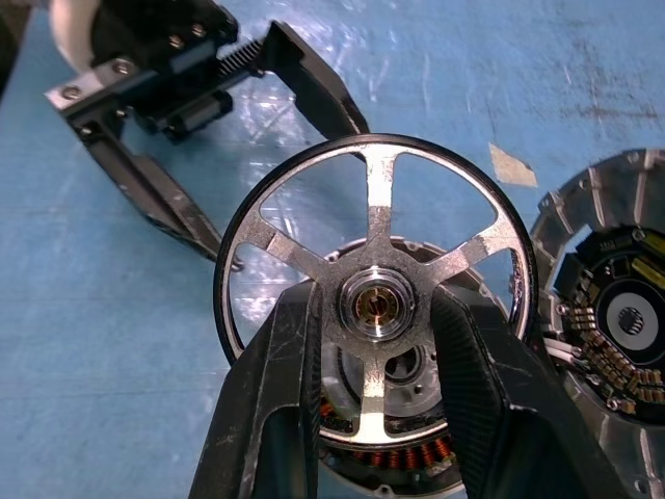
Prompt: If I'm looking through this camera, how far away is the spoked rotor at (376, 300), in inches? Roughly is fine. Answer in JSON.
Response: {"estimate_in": 4}

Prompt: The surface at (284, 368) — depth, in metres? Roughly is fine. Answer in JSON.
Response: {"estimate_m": 0.07}

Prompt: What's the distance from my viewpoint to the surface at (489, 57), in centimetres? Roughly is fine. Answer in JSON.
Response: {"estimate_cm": 27}

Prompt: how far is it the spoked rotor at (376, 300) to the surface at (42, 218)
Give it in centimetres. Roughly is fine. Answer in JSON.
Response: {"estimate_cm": 16}

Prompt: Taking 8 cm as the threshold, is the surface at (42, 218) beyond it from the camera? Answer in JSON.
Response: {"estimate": true}

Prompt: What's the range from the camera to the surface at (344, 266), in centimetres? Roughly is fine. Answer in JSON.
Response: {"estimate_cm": 10}

